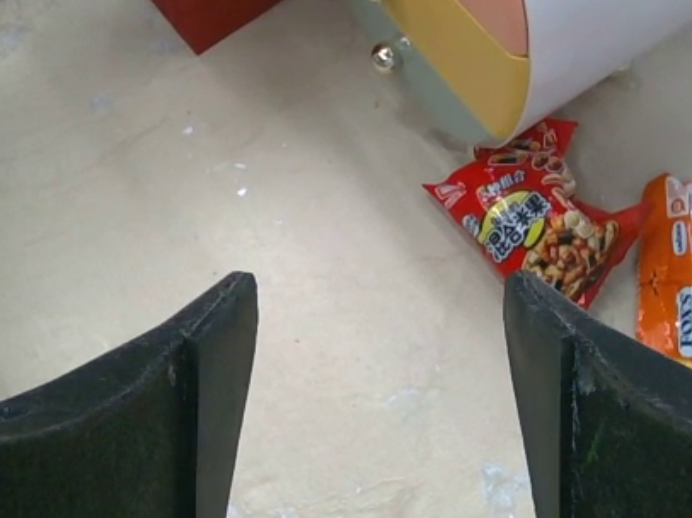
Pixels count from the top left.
**Question:** From this vantage point, how far off is the spot at [602, 169]?
**Answer:** About 474 millimetres.

**Question:** please estimate depth for the spot at [147, 321]
**Answer:** About 481 millimetres.

**Question:** What's the camera depth reading for the spot at [614, 189]?
**Answer:** About 468 millimetres.

**Question:** Relative to the camera, is the spot at [554, 4] nearer than the spot at [115, 331]? (yes/no)
**Answer:** Yes.

**Question:** camera to the spot at [184, 137] distance pls
**Answer:** About 524 millimetres.

**Question:** Let me know the depth of the spot at [222, 324].
**Answer:** About 119 millimetres.

